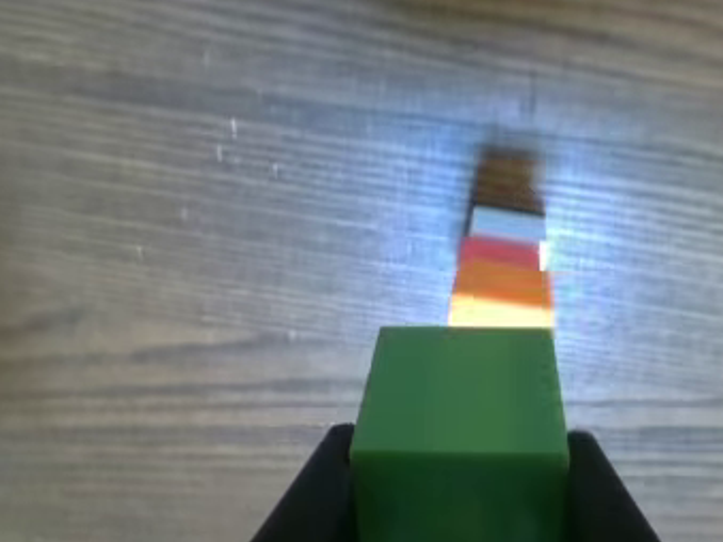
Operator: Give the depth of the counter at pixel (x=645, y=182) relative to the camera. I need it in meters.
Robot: 0.227 meters
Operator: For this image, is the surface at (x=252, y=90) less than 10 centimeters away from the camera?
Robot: no
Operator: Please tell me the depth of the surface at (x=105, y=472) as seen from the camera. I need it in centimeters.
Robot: 31.6 centimeters
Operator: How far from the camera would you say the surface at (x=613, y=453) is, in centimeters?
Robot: 26.8 centimeters
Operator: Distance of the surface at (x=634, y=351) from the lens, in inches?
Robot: 9.9 inches
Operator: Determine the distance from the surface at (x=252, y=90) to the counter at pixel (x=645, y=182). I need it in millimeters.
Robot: 137 millimeters
